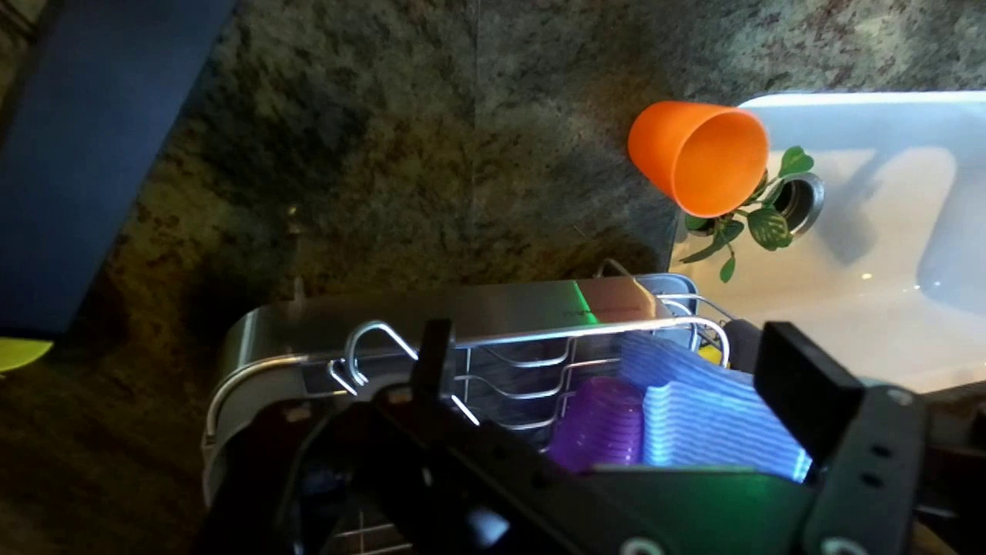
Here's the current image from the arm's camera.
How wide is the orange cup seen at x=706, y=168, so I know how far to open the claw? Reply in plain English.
To fit around the orange cup seen at x=706, y=168, the fingers should spread 9.6 cm.
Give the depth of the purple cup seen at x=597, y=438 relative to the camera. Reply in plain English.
The range from the camera to the purple cup seen at x=597, y=438 is 44.3 cm.
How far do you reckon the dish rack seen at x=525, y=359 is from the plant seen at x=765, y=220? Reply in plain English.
The straight-line distance between the dish rack seen at x=525, y=359 and the plant seen at x=765, y=220 is 35.5 cm.
